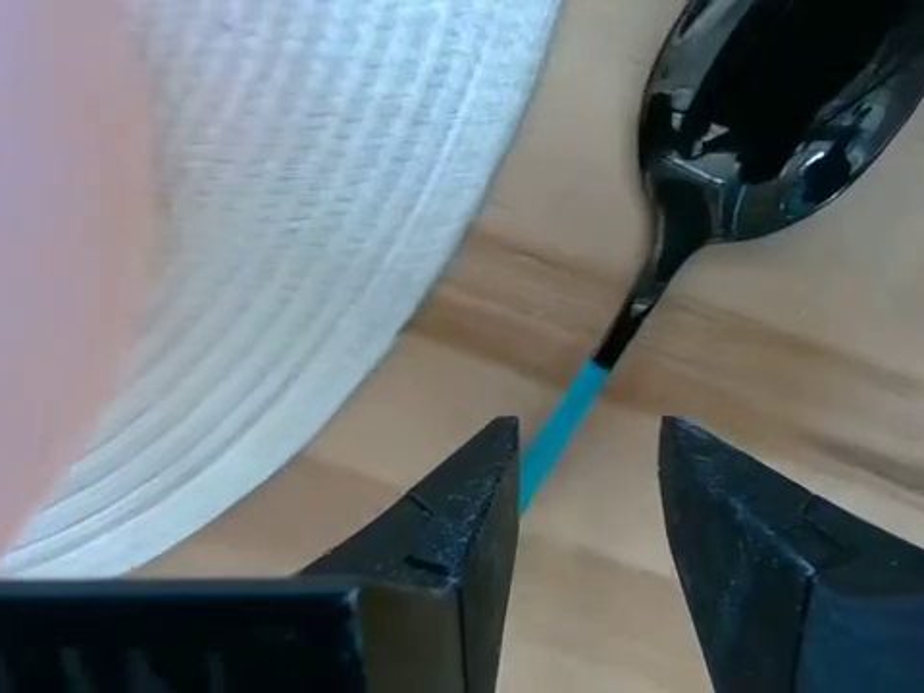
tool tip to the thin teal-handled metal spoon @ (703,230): 0.046 m
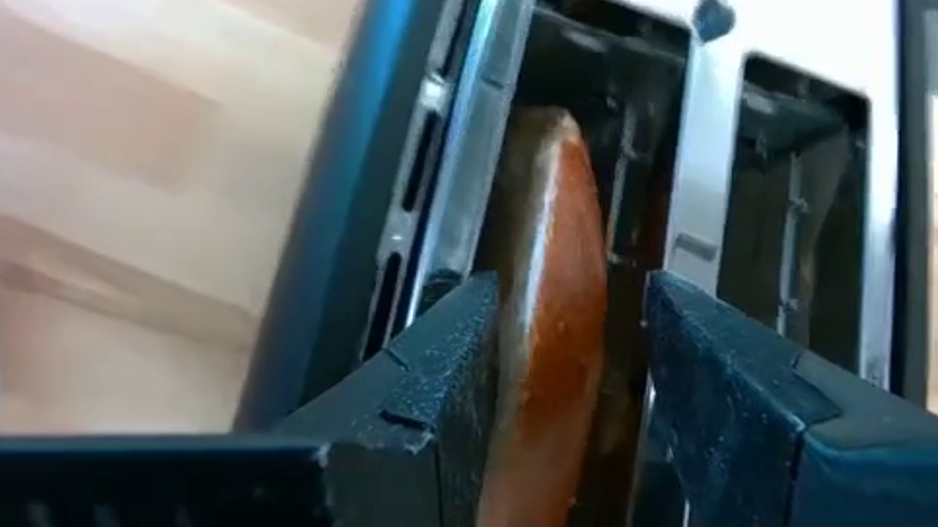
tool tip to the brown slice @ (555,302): 0.006 m
